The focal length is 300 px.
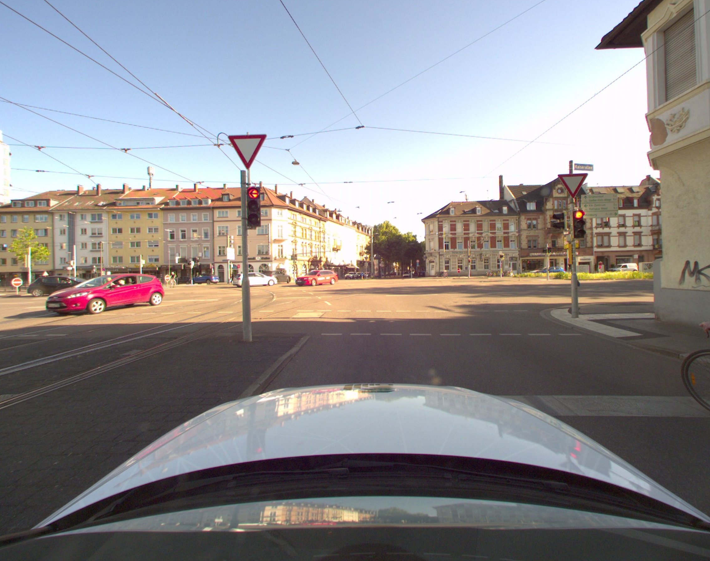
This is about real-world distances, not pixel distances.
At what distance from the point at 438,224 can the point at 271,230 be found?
31.7 m

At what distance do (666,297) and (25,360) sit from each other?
520 inches

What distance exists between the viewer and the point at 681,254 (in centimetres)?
679

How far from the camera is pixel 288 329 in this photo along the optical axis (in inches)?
298

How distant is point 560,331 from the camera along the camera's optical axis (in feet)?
23.5

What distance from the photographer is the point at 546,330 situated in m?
7.35

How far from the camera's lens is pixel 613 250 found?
181ft

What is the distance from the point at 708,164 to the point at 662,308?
3332 millimetres

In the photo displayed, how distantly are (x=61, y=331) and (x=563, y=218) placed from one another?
551 inches

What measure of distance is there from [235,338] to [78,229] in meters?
74.2

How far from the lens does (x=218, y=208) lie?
58737 mm

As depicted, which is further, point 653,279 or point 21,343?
point 653,279

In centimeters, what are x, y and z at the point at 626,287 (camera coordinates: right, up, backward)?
(1733, -44, -1892)

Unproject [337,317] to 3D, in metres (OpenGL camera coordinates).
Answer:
(-0.52, -1.11, -9.42)

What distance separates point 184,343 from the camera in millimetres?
6293

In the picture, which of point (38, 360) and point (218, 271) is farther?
point (218, 271)

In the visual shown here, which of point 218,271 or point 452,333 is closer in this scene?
point 452,333

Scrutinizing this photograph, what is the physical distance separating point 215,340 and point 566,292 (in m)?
18.1

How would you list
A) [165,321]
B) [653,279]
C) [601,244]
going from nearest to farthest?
[653,279]
[165,321]
[601,244]

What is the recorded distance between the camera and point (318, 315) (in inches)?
373

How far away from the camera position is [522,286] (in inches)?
847

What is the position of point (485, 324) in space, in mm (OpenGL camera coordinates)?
(3525, -1161, -8159)

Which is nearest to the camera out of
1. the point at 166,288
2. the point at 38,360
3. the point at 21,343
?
the point at 38,360
